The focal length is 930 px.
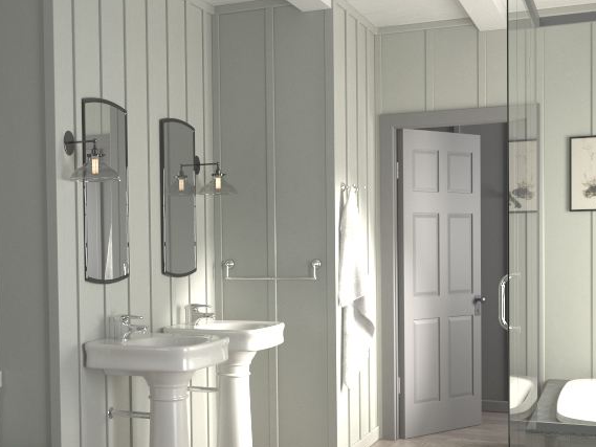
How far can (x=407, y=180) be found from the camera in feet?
21.1

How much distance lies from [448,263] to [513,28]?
3523mm

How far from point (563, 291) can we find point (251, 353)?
2.11m

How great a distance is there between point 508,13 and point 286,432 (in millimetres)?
3033

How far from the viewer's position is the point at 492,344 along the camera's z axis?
7.44m

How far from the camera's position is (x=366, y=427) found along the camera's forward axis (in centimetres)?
607

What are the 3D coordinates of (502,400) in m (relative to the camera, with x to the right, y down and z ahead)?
(1.58, 1.39, 7.41)

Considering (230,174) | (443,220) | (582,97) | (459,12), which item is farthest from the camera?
(443,220)

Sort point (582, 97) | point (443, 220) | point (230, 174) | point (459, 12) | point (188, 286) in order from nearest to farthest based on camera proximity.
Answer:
point (582, 97) < point (188, 286) < point (230, 174) < point (459, 12) < point (443, 220)

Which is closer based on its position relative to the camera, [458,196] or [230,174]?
[230,174]

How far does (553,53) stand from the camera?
10.7ft

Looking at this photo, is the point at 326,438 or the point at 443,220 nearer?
the point at 326,438

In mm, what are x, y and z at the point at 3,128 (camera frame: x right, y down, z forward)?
(-1322, -433, 4074)

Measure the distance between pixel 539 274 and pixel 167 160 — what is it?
7.76 feet

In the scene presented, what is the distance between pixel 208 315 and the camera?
5.08m

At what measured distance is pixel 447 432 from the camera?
659 cm

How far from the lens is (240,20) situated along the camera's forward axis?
18.5 feet

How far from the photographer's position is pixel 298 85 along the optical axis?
5.51 m

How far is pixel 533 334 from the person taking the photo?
3274mm

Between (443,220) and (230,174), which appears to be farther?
(443,220)

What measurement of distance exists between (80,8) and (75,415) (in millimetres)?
1862

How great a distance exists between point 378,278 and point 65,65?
299 centimetres

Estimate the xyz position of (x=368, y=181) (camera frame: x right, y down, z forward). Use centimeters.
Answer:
(45, -27, 616)
